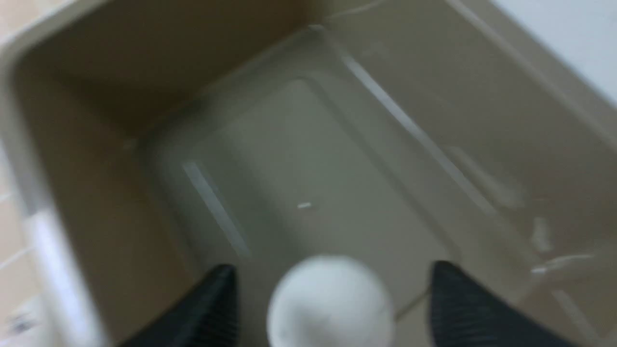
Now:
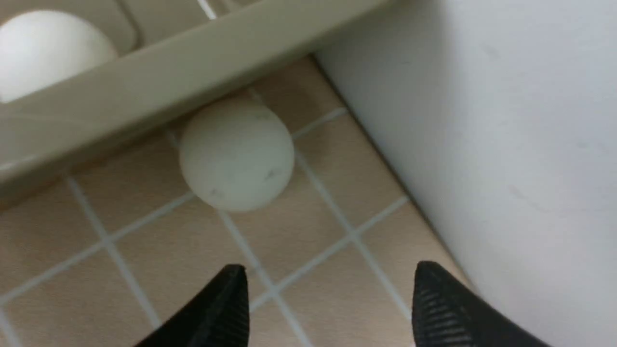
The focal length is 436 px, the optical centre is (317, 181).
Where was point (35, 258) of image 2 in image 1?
out of view
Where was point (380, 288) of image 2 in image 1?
out of view
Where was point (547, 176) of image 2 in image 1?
out of view
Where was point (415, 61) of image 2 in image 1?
out of view
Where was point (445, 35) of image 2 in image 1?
out of view
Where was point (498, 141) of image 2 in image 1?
out of view
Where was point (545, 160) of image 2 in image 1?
out of view
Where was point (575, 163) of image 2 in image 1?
out of view
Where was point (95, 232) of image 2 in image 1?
out of view
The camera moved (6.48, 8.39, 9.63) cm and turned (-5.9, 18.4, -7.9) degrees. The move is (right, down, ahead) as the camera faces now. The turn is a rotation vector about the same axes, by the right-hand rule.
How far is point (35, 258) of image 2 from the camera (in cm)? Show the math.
Same point in image 1: out of view, so can't triangulate
Estimated depth ≈ 14.1 cm
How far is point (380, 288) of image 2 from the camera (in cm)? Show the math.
Same point in image 1: out of view, so can't triangulate
Estimated depth ≈ 16.5 cm
